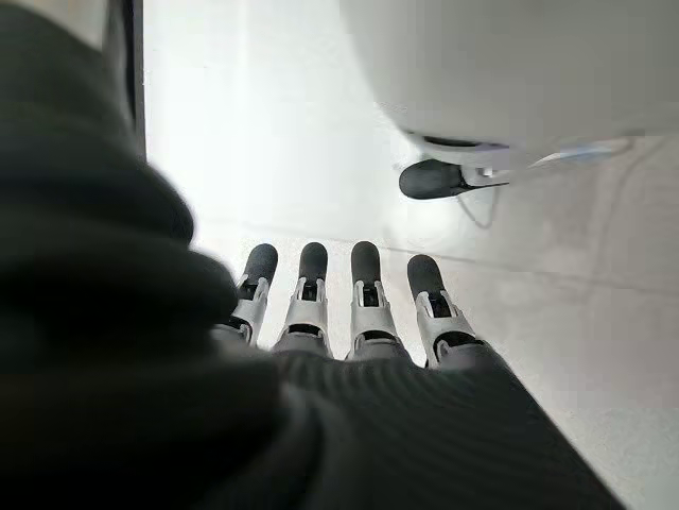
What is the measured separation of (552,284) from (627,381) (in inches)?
6.17

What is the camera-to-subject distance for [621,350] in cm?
41.8

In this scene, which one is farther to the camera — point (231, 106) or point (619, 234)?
point (231, 106)

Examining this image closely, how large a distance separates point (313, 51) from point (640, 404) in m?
0.729

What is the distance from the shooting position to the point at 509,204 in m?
0.478

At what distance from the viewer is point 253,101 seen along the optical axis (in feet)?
2.137

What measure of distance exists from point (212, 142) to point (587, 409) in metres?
0.860

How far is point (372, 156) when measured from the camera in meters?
0.547

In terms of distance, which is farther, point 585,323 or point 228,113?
point 228,113

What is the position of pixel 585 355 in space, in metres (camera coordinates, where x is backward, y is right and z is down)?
(-0.450, 0.393, 0.141)

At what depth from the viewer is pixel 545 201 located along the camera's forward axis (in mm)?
446

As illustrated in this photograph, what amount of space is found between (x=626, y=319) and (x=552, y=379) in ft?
0.461

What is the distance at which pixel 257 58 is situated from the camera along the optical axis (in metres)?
0.625

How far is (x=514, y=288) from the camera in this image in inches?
19.62

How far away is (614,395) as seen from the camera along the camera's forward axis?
0.432 m

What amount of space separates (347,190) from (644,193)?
1.307 ft

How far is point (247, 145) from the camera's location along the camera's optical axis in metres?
0.682

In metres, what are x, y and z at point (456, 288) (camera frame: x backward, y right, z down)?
(-0.555, 0.255, 0.054)

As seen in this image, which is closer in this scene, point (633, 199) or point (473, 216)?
point (633, 199)

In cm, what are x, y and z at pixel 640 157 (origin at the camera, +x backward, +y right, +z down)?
(-36.2, 38.6, -11.7)

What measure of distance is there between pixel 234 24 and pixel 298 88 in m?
0.216
